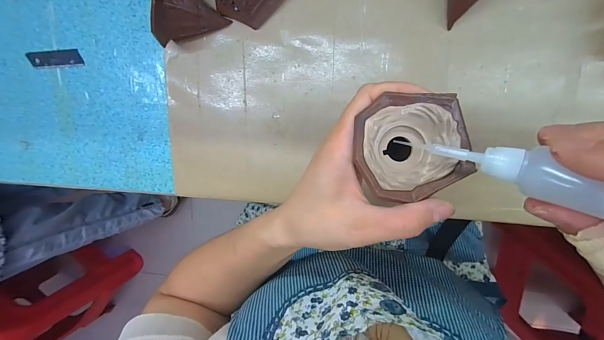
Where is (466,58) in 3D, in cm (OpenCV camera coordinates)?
(14.3, -9.7, 24.4)

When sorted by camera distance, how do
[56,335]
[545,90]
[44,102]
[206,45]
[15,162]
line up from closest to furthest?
[545,90]
[206,45]
[44,102]
[15,162]
[56,335]

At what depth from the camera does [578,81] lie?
232 mm

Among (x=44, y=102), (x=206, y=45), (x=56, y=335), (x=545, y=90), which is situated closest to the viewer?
(x=545, y=90)

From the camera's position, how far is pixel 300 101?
27.6 centimetres

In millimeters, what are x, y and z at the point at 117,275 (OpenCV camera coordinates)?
(-819, 469, 1247)

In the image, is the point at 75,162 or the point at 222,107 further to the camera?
the point at 75,162

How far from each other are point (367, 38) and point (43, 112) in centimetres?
37.3

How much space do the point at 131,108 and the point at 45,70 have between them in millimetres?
113

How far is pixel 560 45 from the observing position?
0.759 ft

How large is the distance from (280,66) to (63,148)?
285 millimetres

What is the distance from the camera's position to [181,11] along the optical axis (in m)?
0.246

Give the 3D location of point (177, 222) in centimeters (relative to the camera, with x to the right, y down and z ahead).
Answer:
(-53.5, 22.8, 121.1)

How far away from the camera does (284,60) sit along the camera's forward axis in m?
0.271

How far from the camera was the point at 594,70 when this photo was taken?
22.9 centimetres

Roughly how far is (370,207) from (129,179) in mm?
295

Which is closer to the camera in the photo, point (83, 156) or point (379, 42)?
point (379, 42)

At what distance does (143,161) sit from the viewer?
322 mm

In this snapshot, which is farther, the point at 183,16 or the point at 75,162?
the point at 75,162

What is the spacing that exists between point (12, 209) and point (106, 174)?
547 mm

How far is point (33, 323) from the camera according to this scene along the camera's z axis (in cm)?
100.6

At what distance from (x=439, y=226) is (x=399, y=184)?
248 millimetres

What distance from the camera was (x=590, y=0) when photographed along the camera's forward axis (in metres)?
0.222
